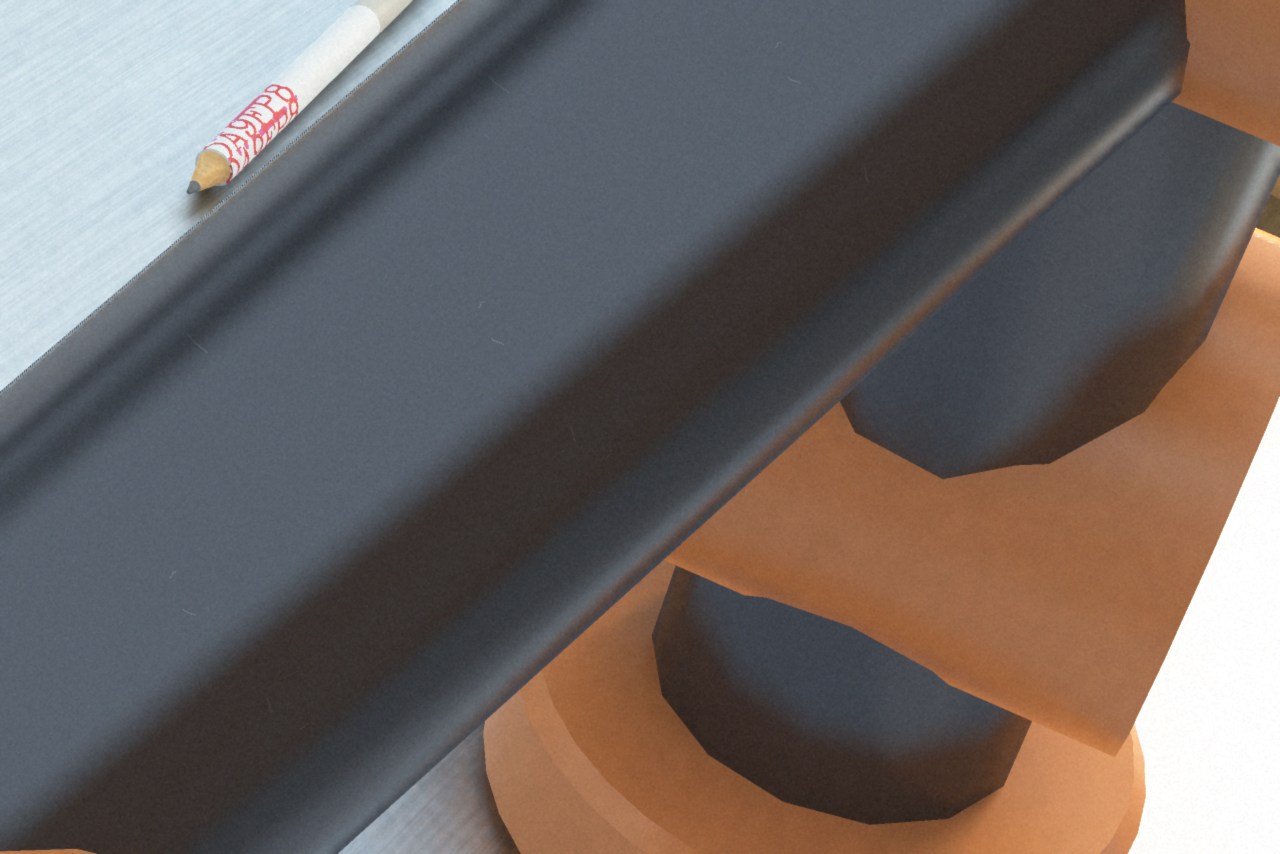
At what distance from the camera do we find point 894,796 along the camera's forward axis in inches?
28.10

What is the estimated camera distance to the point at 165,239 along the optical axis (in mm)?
867

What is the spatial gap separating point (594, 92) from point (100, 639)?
9.8 centimetres

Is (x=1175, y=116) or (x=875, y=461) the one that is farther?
(x=875, y=461)

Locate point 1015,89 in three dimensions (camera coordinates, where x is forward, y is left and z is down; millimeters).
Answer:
(497, -52, -46)

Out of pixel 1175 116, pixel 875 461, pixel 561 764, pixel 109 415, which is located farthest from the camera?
pixel 561 764

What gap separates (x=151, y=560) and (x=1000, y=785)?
304 millimetres

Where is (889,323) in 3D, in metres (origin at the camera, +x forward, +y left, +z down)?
(0.509, -0.035, -0.015)

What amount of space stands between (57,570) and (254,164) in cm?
44.1

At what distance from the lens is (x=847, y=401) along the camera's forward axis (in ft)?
2.132

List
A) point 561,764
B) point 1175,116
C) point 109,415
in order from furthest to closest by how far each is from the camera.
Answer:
point 561,764 > point 1175,116 > point 109,415

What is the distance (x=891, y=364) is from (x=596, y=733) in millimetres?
124

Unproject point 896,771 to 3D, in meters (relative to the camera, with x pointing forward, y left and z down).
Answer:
(0.709, -0.050, 0.067)

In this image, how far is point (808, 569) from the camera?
0.673 metres

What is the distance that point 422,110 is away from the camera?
491 mm

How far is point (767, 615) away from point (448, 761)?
3.58 inches

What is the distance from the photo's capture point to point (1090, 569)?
65.0 cm

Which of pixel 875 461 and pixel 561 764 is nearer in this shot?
pixel 875 461

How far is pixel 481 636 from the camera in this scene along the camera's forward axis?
0.488 m

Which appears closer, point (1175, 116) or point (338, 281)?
point (338, 281)

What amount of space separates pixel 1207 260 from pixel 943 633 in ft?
0.333

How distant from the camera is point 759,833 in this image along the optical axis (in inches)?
27.84

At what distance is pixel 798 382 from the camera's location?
19.71 inches
